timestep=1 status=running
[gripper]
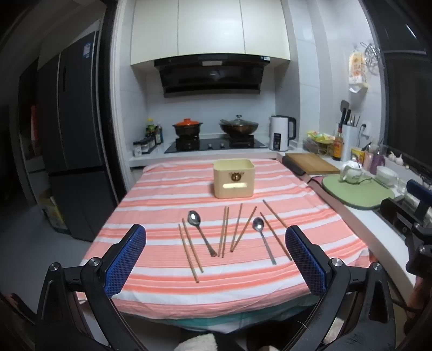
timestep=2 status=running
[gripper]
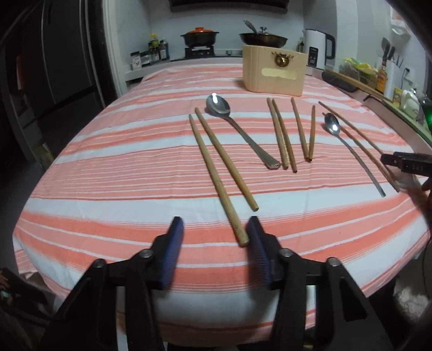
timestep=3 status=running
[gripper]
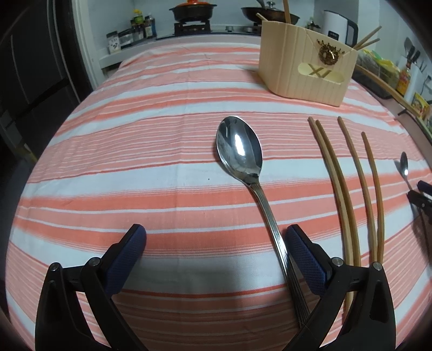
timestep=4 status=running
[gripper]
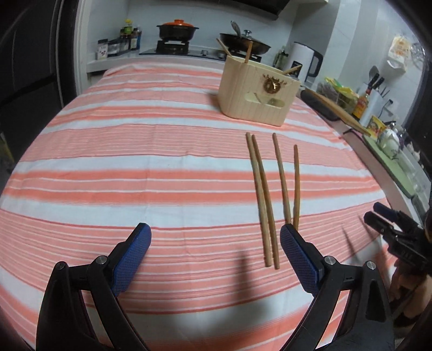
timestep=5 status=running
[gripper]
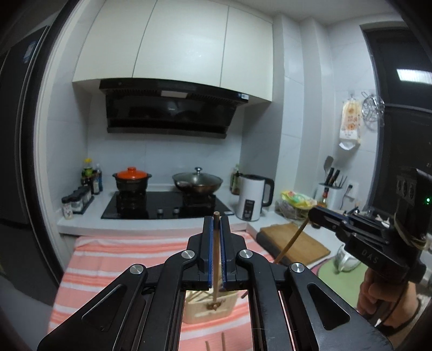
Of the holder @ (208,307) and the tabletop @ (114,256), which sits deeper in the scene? tabletop
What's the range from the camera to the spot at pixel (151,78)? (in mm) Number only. 728
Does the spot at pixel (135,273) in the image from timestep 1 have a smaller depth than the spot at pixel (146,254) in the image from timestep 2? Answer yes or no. No
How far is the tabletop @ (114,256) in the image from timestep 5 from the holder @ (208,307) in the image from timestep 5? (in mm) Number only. 440
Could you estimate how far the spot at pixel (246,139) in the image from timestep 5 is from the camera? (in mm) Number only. 1329
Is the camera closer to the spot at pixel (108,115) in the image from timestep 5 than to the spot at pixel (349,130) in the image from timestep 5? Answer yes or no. No
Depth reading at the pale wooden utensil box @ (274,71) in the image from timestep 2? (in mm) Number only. 330
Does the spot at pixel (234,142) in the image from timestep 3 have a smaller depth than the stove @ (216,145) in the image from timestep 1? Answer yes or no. Yes
